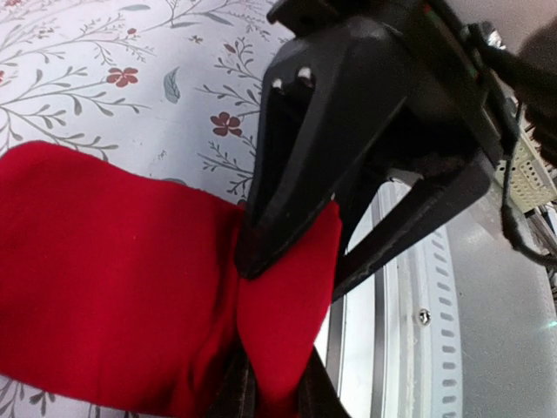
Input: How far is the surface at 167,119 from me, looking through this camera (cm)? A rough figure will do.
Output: 13
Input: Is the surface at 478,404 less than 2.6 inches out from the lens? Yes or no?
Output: no
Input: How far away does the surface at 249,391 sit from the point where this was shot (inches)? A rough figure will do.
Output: 3
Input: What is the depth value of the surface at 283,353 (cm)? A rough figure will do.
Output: 7
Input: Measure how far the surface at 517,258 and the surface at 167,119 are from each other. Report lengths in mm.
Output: 433
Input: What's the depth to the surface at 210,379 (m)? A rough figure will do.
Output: 0.09
